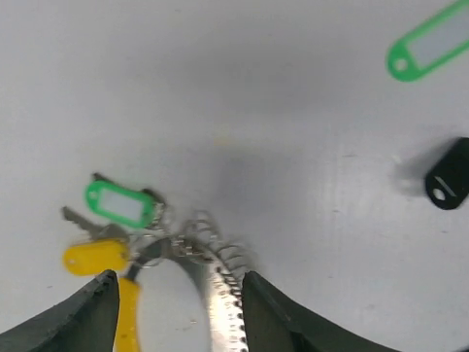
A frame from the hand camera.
**How wide is the green-tagged key at column 129, row 207, for grasping purposes?**
Around 2.2 cm.

**distance from camera to the yellow-tagged key at column 92, row 258?**
Around 25.4 cm.

**The yellow-tagged key at column 92, row 258 and the green-tagged key at column 129, row 207: distance?**
Around 4.4 cm.

